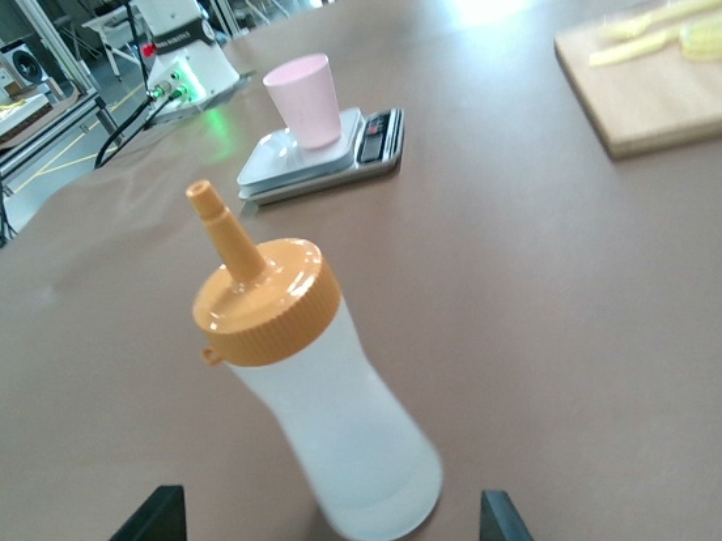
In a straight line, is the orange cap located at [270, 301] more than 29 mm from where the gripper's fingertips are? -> yes
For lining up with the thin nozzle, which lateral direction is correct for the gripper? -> left
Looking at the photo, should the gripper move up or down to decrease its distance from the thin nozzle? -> up
